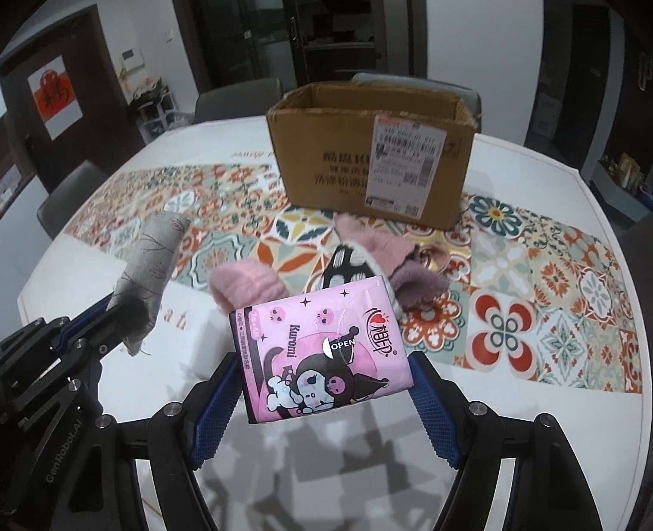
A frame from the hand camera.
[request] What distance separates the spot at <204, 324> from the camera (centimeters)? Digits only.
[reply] 27.3
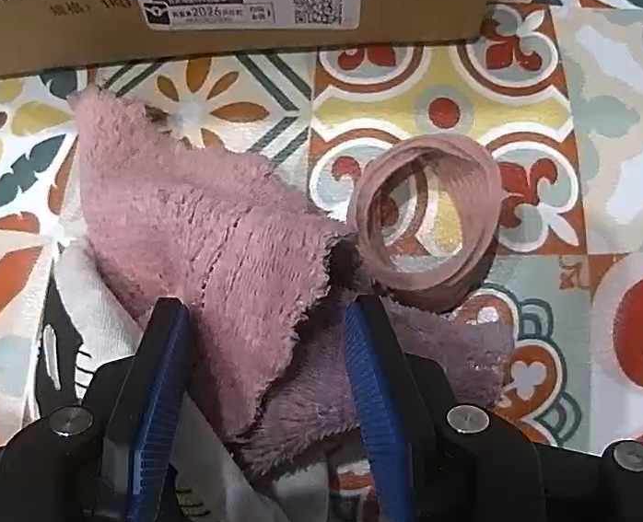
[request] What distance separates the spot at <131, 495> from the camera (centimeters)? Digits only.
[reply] 6.9
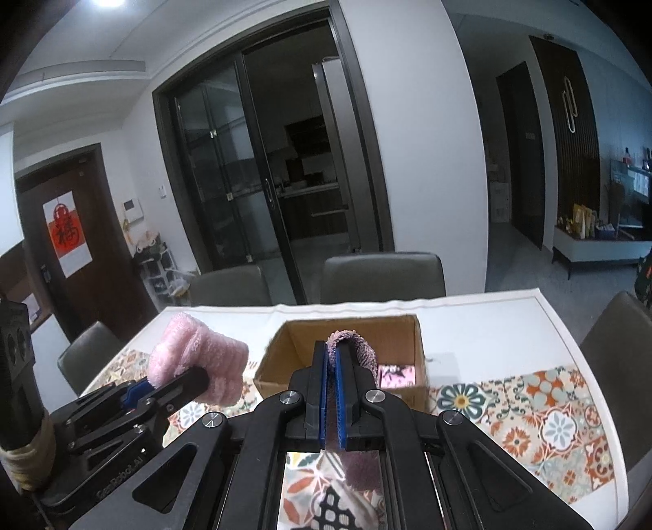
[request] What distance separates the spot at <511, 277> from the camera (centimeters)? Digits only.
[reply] 177.9
